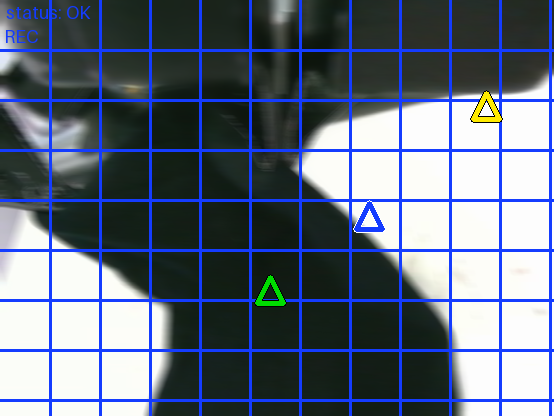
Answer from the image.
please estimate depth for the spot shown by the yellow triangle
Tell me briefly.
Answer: Approximately 27.5 centimeters.
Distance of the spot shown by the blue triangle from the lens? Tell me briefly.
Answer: Depth: 29.6 centimeters.
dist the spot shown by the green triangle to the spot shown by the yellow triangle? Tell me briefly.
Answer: Estimated: 21.7 centimeters.
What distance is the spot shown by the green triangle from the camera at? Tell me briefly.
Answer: Maybe 30.2 centimeters.
